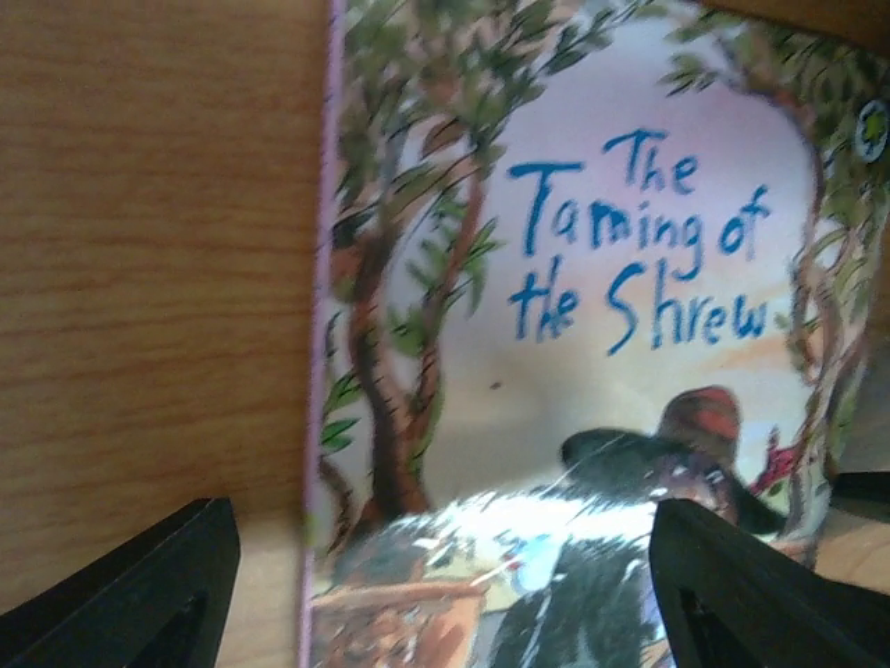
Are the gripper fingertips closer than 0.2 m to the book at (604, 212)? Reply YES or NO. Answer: YES
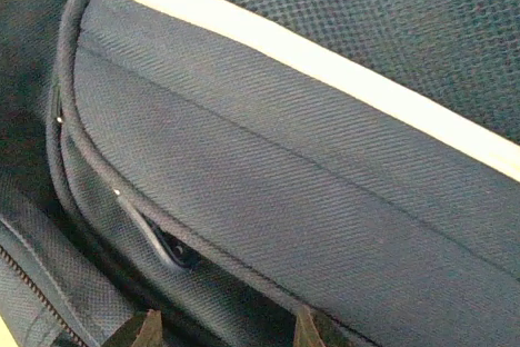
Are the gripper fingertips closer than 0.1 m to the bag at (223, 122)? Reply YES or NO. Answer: YES
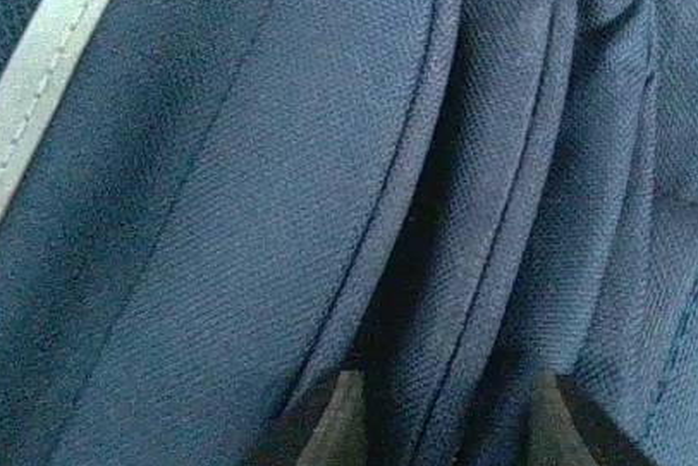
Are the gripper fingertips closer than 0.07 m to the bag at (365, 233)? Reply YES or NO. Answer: YES
